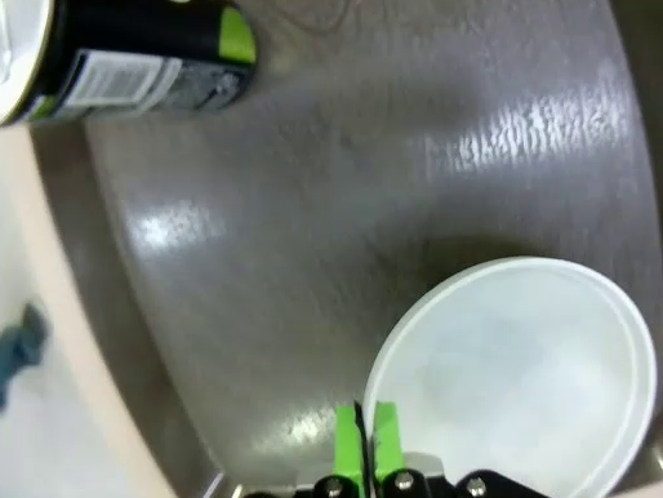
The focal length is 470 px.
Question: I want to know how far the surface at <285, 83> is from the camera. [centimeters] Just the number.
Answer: 17.4

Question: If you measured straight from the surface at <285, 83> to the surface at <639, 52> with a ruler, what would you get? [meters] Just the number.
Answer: 0.144

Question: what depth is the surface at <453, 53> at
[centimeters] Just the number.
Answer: 16.1

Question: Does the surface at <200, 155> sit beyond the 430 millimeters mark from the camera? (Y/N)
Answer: N.

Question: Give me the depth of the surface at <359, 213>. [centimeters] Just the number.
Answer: 18.4

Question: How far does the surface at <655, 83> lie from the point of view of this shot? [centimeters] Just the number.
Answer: 14.9

